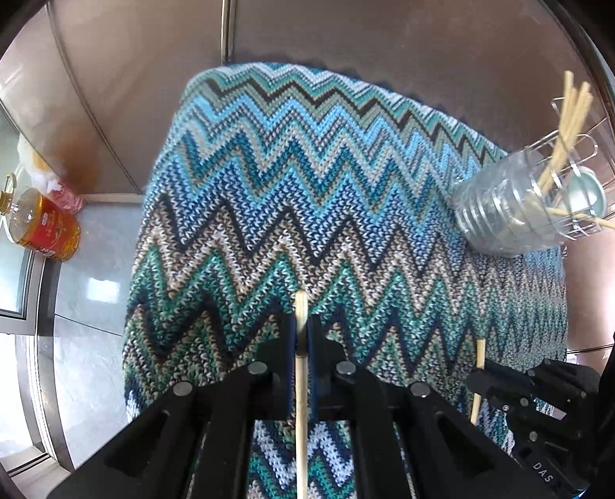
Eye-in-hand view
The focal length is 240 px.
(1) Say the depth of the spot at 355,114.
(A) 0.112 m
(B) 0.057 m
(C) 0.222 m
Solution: C
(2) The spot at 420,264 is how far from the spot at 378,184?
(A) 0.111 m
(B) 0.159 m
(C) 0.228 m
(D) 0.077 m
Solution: D
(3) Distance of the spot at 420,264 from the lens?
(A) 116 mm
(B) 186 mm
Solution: B
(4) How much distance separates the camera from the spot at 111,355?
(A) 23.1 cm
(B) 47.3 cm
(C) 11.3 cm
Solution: B
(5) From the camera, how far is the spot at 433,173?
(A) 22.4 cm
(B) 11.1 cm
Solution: A
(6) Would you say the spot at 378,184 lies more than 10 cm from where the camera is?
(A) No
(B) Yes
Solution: B
